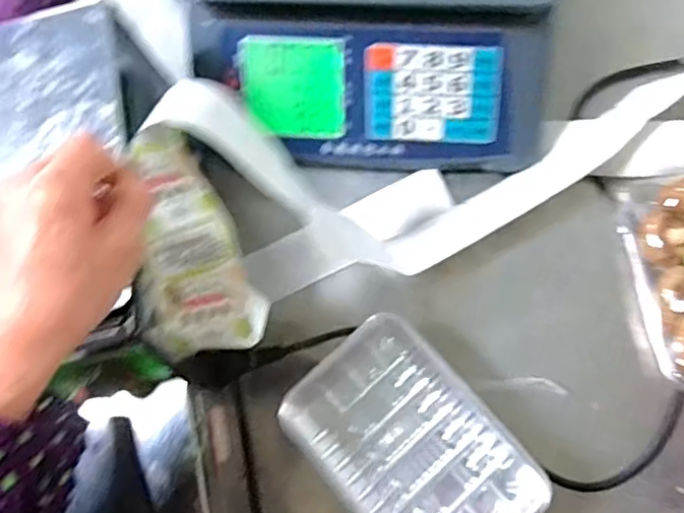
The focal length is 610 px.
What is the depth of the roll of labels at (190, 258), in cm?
37.1
